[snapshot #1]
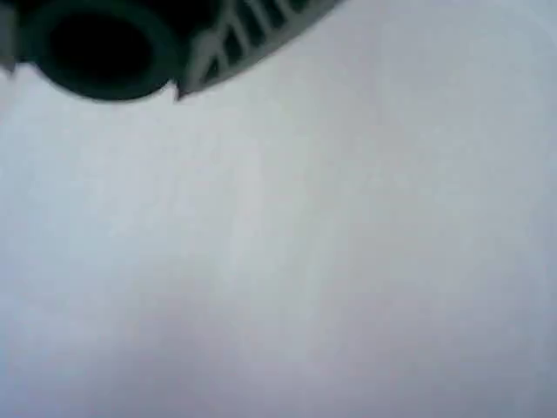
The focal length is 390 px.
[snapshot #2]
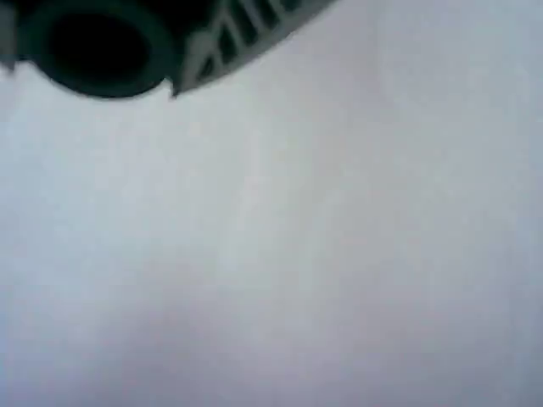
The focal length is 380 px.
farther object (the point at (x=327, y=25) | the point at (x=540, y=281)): point at (x=540, y=281)
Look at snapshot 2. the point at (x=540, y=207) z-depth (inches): 7.8
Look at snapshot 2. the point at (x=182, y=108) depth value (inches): 7.5
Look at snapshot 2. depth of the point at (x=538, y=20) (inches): 6.5
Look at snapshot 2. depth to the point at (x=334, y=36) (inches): 6.8
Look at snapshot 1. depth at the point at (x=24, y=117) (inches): 7.8
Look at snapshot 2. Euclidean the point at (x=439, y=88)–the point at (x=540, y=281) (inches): 5.0
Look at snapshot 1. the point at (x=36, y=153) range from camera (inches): 8.1
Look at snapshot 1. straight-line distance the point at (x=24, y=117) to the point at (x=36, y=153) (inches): 0.7
